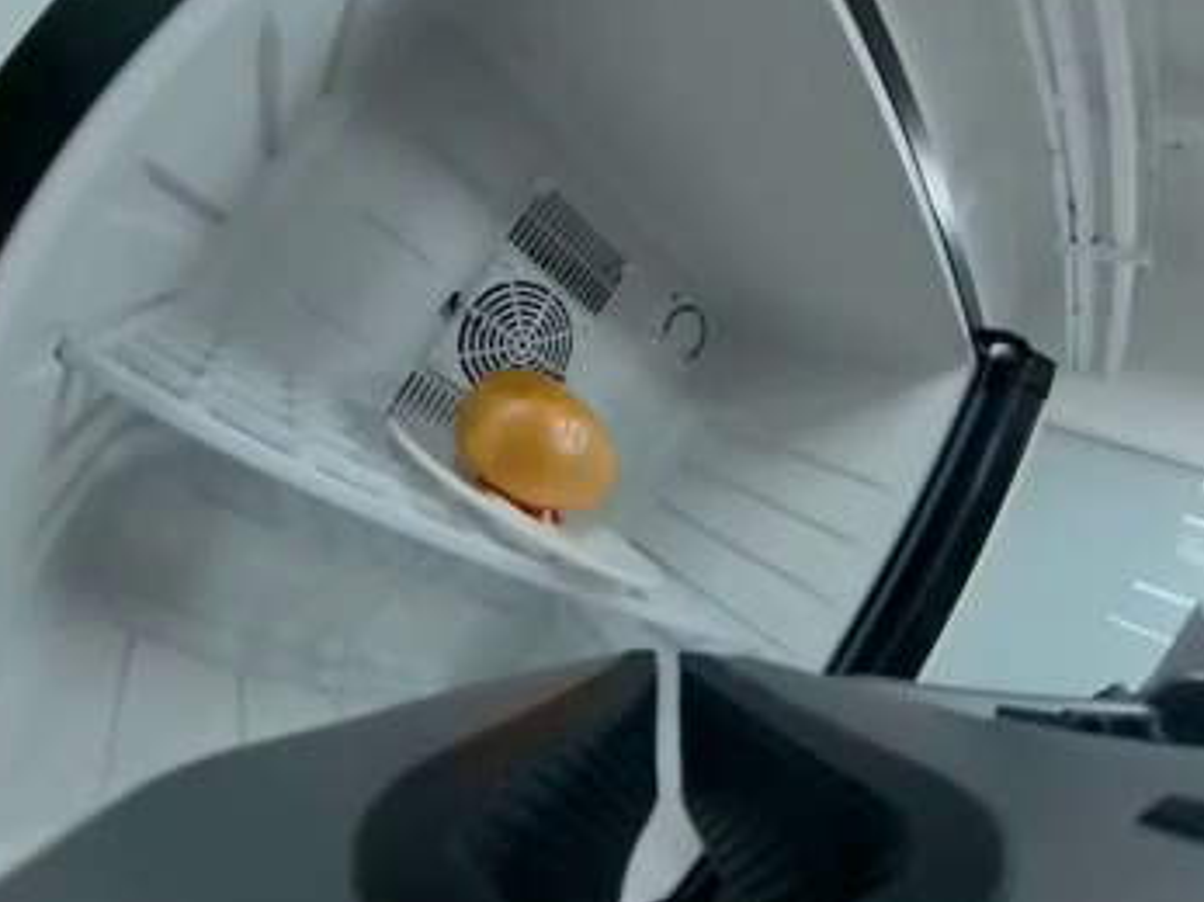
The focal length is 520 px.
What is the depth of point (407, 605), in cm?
32.2
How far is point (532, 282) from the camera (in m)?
0.33
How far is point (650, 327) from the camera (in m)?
0.40
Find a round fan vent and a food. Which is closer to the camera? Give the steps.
Round fan vent: pixel (518, 320), depth ~ 32.4 cm
Food: pixel (532, 445), depth ~ 23.3 cm
Compare the depths: 23.3 < 32.4
Answer: food
